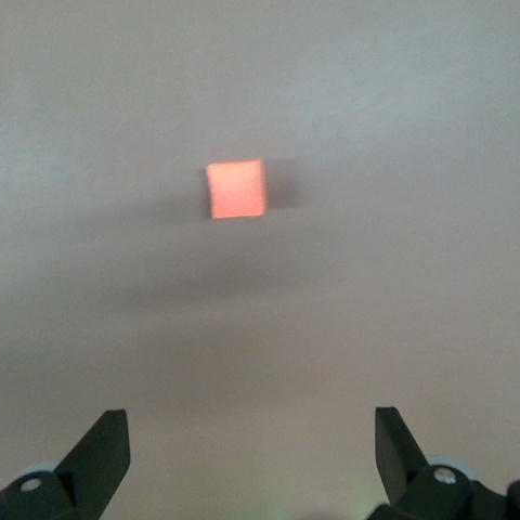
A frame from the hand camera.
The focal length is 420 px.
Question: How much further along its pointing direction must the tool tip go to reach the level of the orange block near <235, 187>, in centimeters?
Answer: 34.9

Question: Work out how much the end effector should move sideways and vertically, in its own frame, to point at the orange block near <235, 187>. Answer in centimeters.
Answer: left 3.9, up 10.8

